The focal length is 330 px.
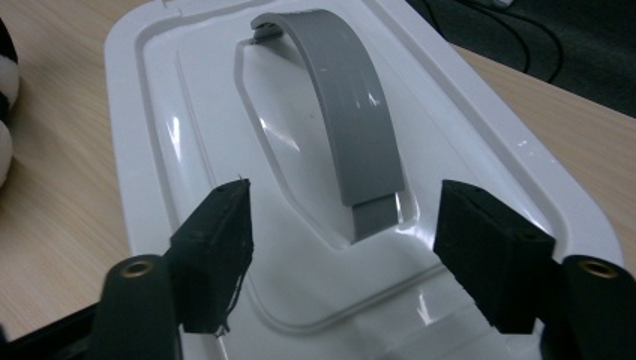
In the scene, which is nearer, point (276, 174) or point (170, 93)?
point (276, 174)

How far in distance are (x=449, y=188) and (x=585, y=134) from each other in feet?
0.99

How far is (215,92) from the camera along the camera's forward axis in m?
0.26

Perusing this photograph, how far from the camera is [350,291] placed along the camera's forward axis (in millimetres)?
194

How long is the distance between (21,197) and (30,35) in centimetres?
23.4

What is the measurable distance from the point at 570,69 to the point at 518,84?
3.975 feet

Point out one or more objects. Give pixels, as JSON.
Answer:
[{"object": "grey handle", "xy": [353, 128]}]

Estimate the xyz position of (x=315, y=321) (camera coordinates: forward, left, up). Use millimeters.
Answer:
(184, 1, -81)

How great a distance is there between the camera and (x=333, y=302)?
190 mm

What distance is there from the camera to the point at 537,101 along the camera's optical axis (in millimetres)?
325

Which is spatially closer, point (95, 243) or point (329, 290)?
point (329, 290)

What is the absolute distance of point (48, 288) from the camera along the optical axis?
0.24 m

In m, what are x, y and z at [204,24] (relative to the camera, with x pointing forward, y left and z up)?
(0.296, 0.103, 0.142)

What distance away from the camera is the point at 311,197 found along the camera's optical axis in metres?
0.22

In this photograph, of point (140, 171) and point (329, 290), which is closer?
point (329, 290)

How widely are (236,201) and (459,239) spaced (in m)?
0.06

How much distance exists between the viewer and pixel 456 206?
0.09 metres

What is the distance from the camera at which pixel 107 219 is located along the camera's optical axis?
0.887ft
